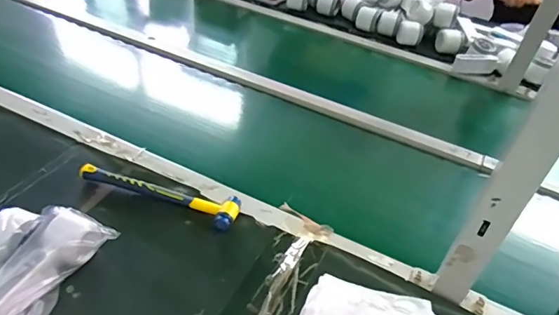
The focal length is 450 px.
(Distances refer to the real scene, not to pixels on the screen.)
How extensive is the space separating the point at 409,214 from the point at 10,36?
1.188m

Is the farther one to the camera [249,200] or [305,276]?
[249,200]

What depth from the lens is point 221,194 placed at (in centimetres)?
69.7

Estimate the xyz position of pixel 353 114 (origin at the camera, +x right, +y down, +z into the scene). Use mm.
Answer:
(147, -84, 910)

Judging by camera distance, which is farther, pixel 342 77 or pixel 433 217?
pixel 342 77

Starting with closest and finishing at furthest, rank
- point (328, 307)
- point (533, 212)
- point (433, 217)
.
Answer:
1. point (328, 307)
2. point (433, 217)
3. point (533, 212)

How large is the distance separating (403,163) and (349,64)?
1.518m

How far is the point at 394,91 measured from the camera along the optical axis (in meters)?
2.256

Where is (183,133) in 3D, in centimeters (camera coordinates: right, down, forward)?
(-19.7, -4.7, 93.5)

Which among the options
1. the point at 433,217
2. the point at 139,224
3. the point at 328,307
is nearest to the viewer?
the point at 328,307

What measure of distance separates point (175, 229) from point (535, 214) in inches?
24.39

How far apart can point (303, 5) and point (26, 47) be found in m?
0.807

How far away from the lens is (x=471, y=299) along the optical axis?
59.3cm

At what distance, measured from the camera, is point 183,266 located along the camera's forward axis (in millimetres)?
642

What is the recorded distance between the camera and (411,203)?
0.738 meters

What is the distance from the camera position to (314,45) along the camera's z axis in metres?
2.084

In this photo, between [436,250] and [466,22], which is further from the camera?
[466,22]

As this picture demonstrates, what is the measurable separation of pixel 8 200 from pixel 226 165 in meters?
0.416

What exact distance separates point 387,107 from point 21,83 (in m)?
1.643

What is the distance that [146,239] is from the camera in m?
0.635

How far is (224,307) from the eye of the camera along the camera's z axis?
1.800 ft

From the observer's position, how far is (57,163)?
28.15 inches

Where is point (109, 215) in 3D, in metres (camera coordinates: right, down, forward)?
(-0.247, 0.086, 0.656)
